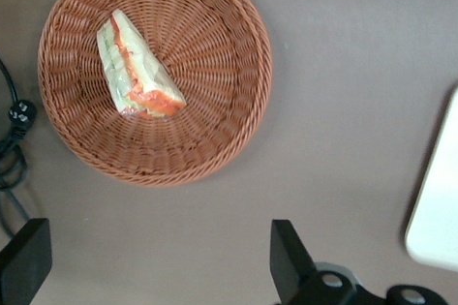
**Tell me which way, left or right, the TCP should go for the round reddish-brown basket at pixel 200,24. Use a full sentence.**
In this image, the round reddish-brown basket at pixel 200,24 sits on the gripper's right.

**Estimate depth: the round reddish-brown basket at pixel 200,24. Use a full sentence.**
The estimated depth of the round reddish-brown basket at pixel 200,24 from the camera is 48.7 centimetres.

